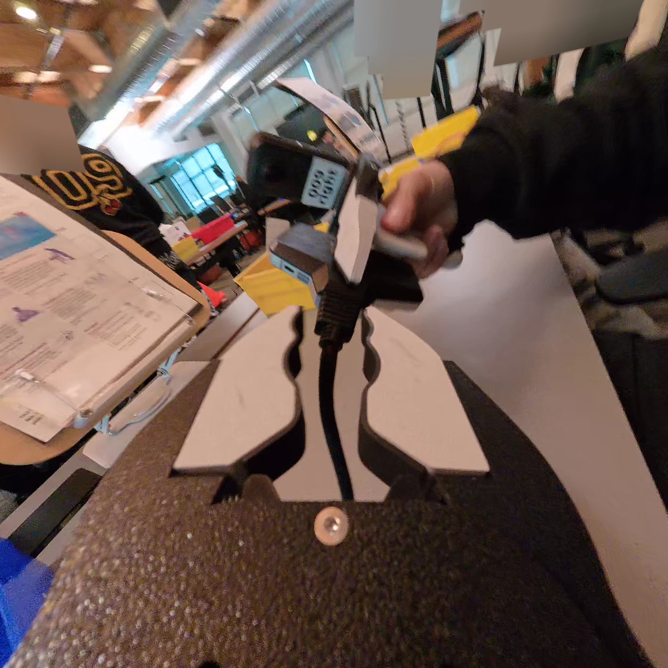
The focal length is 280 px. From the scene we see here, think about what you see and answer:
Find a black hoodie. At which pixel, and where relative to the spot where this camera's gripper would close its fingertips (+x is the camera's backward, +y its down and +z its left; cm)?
(108,195), offset (-110.8, -60.8, 100.5)

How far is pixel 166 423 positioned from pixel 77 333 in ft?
1.501

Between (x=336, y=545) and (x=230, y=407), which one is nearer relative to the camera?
(x=336, y=545)

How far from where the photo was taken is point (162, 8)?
9.366 ft

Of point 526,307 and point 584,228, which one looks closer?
point 584,228

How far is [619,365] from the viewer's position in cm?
29.0

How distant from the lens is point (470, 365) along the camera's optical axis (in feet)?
0.969

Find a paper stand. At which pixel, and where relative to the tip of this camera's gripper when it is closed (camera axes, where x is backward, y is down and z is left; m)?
(72,307), offset (-0.265, -0.028, 0.380)

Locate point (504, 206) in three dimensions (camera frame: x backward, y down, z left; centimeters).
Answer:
(-25.6, -11.7, -15.6)

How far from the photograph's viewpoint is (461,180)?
0.237 metres

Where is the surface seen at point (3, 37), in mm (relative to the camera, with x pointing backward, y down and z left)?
(-3079, -3262, 3629)

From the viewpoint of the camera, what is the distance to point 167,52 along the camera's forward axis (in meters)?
3.316

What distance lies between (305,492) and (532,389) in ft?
0.740

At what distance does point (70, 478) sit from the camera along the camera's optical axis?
45.1 cm

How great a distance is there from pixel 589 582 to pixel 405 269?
158 millimetres

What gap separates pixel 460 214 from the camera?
247mm

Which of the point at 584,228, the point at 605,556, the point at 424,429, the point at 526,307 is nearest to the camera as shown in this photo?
the point at 424,429

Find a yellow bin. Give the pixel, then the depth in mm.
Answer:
[275, 289], 563 mm

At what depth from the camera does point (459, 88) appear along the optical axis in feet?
15.092

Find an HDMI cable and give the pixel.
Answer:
(331, 415)

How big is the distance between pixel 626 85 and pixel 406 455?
36.5 centimetres
